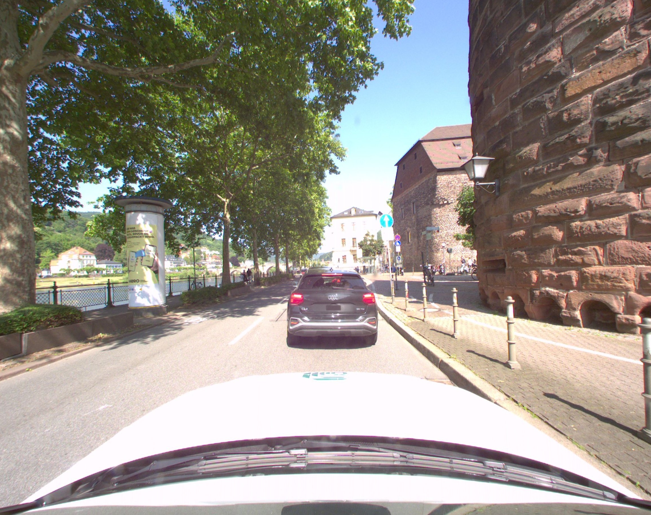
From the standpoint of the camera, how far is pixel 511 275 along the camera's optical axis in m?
6.33

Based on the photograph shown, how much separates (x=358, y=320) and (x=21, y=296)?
729 cm

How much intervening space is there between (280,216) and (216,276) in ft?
58.5

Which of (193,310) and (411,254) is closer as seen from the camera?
(193,310)

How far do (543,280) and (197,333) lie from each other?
26.1 ft

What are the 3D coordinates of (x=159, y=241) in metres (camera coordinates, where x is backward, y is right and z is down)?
(-10.32, -6.28, -0.60)

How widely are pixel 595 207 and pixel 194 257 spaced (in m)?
20.9

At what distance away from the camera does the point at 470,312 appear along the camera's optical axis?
7121 millimetres

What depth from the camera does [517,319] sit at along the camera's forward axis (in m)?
5.97

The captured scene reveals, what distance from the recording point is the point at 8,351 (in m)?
4.93

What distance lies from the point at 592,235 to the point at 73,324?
1074cm

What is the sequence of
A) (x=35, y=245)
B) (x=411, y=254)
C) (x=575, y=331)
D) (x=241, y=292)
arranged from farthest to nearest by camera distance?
(x=411, y=254) > (x=241, y=292) > (x=35, y=245) > (x=575, y=331)

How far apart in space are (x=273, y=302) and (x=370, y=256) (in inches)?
990

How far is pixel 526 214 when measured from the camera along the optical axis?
5.93m

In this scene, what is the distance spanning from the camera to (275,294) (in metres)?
17.1

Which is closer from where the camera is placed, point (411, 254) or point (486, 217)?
point (486, 217)

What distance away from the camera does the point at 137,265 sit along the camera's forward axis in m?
9.77

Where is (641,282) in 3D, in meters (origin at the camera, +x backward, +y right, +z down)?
(-4.41, 4.98, 0.40)

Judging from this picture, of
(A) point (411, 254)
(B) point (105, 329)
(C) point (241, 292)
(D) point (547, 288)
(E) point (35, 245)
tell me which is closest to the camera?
(D) point (547, 288)

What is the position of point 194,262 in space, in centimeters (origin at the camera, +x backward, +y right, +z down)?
(-2008, -970, 39)

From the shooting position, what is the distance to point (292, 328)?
195 inches

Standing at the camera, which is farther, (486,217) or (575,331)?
(486,217)

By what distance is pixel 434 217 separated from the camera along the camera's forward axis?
132ft
